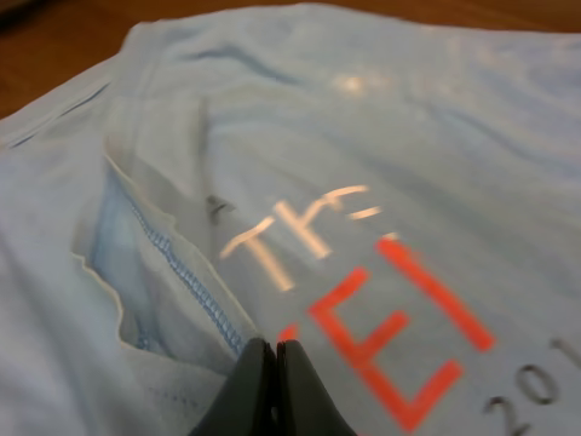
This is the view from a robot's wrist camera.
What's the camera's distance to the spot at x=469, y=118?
218 mm, roughly.

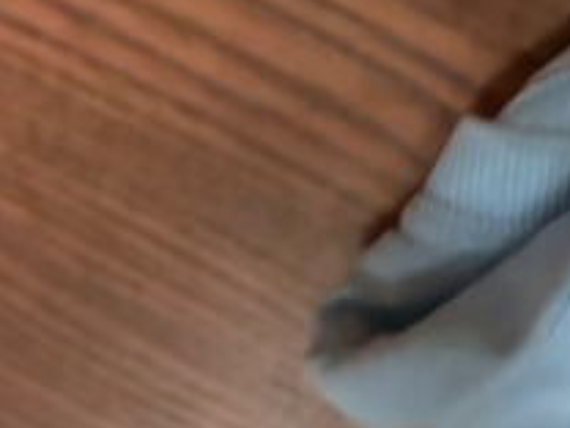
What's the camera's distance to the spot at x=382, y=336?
151 mm, roughly.

